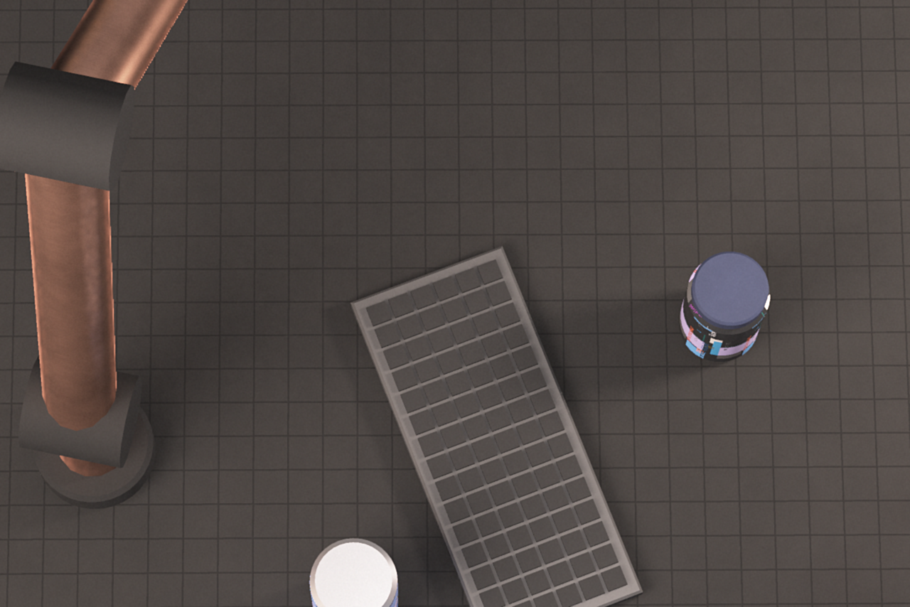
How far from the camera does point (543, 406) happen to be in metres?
2.902

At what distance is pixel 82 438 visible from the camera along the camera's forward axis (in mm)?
2736

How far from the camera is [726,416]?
291.9cm

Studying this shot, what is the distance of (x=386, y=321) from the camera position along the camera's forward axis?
2.920 m

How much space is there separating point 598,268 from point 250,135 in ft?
0.990

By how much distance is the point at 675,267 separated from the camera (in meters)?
2.950

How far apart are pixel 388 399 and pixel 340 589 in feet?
0.685

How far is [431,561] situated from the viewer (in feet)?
9.472

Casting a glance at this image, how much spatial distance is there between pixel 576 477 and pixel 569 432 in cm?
3.6

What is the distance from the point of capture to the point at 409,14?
3000 mm

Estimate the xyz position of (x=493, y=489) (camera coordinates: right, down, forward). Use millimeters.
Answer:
(30, 146, 2885)

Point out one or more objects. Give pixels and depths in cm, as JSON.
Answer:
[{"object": "keyboard", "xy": [494, 440], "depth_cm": 289.8}]

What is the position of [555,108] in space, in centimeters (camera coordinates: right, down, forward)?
(8.2, -15.9, 298.2)

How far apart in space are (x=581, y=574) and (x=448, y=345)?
211mm

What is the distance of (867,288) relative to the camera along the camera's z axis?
294.7 centimetres
